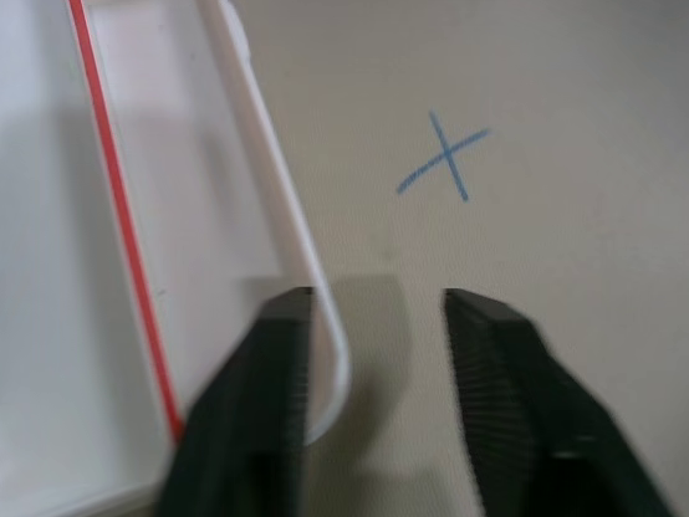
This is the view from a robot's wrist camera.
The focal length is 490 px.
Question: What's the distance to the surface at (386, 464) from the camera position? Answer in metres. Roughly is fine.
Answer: Roughly 0.11 m.

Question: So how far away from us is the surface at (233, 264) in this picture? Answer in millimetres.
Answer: 137 mm.

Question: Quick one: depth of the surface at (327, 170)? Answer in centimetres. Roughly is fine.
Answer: The depth is 14 cm.

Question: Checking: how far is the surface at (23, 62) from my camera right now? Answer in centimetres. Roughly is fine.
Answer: About 16 cm from the camera.

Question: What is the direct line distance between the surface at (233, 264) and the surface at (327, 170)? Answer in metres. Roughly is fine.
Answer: That's roughly 0.04 m.

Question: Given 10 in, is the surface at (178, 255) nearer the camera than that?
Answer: yes

